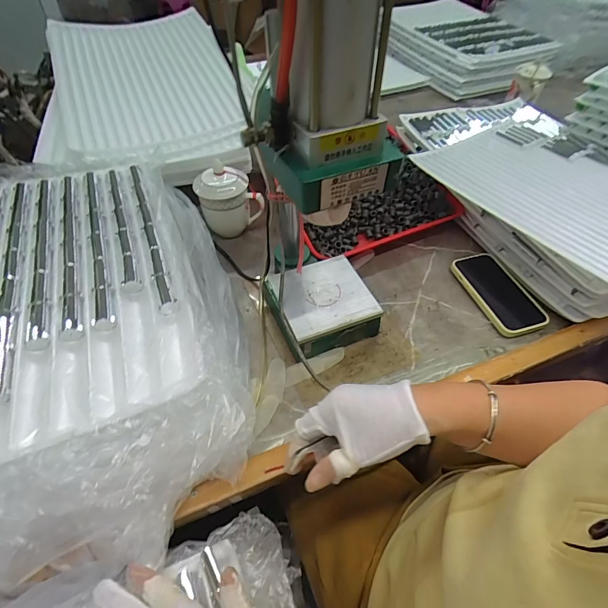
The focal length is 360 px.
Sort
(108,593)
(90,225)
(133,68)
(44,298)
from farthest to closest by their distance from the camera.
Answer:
(133,68), (90,225), (44,298), (108,593)

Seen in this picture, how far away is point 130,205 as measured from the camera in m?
0.487

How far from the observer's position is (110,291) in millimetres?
390

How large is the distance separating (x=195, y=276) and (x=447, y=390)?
32.4 centimetres

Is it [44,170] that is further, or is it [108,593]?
[44,170]

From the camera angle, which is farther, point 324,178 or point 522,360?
point 522,360

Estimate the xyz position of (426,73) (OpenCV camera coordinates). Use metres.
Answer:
(0.354, -0.663, 1.047)

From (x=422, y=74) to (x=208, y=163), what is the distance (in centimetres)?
80.1

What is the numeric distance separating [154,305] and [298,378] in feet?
0.640

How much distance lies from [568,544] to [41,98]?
1.041m

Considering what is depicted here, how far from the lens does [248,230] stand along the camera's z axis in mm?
649

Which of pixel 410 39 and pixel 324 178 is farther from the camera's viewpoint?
pixel 410 39

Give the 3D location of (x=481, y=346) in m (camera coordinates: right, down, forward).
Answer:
(0.243, 0.059, 0.491)

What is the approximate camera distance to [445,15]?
3.844 ft

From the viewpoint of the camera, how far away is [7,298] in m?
0.378

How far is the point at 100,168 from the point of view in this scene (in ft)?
1.752

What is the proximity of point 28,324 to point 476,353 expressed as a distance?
0.520m

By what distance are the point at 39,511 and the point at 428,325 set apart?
1.533 ft

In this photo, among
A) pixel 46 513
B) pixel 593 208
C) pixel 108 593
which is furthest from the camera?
pixel 593 208

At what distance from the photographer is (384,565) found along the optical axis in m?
0.371

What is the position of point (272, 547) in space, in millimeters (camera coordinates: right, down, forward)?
(-29, 226, 332)

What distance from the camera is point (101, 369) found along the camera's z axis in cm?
32.9

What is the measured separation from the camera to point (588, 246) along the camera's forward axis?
68.6 centimetres
